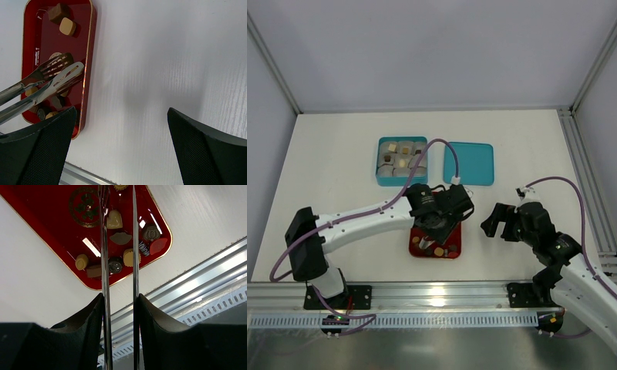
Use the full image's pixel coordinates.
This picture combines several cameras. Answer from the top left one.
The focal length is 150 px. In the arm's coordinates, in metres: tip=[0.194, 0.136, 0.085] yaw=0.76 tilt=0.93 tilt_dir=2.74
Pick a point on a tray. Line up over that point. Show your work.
Tray: pixel (34, 34)
Where the gripper would land: (145, 103)
Error right in the picture: about -0.233 m
Error up in the picture: about 0.126 m
Picture right, in the arm's axes = (cos(yaw), sin(yaw)) = (cos(0.76), sin(0.76)) = (0.725, 0.689)
Picture up, in the arm's axes = (-sin(yaw), cos(yaw)) = (-0.689, 0.725)
Move = error right * picture right + error up * picture up = -0.233 * (0.725, 0.689) + 0.126 * (-0.689, 0.725) = (-0.256, -0.069) m
Target = tip + move = (0.194, 0.136) + (-0.256, -0.069) = (-0.062, 0.067) m
Distance to move = sqrt((-0.256)^2 + (-0.069)^2) = 0.265 m
Already lined up (within 0.02 m)? 0.265 >= 0.02, so no
